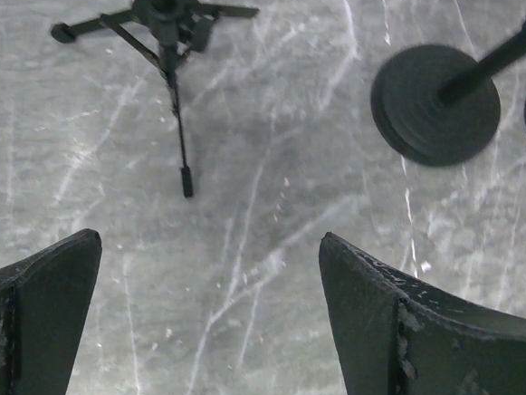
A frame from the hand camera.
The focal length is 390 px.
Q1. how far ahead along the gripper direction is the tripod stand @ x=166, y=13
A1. Roughly 14.8 cm

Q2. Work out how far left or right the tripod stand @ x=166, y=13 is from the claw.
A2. Left by 3.0 cm

